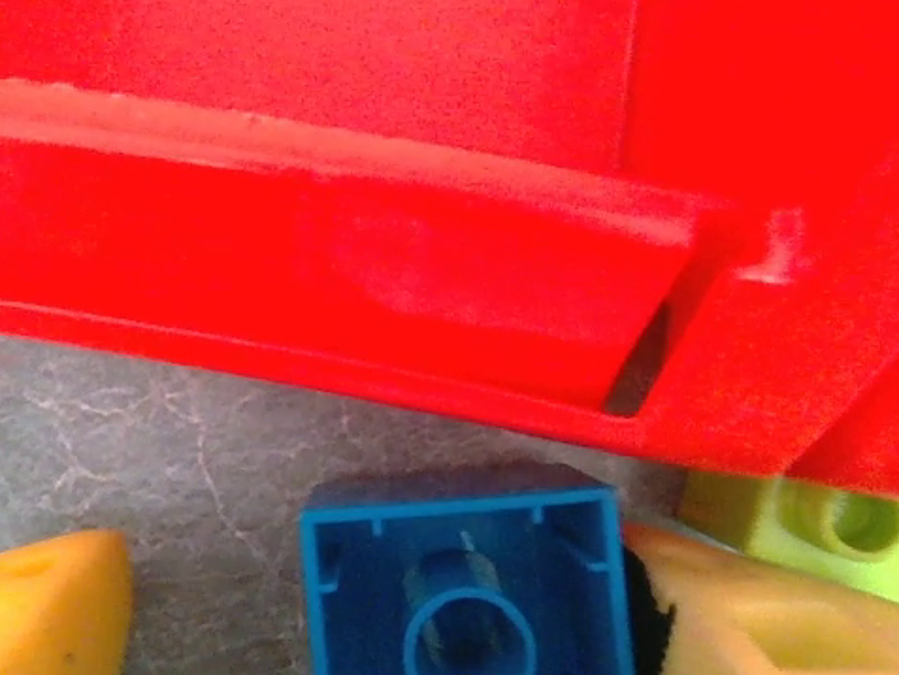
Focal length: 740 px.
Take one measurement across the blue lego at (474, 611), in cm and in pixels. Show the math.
True span ≈ 3.2 cm
Edges: (309, 626), (625, 599)
Span in the image = √((625 - 309)² + (626 - 599)²) = 317 px
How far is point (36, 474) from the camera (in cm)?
9.9
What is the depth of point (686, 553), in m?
0.080
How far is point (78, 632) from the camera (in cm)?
8.0
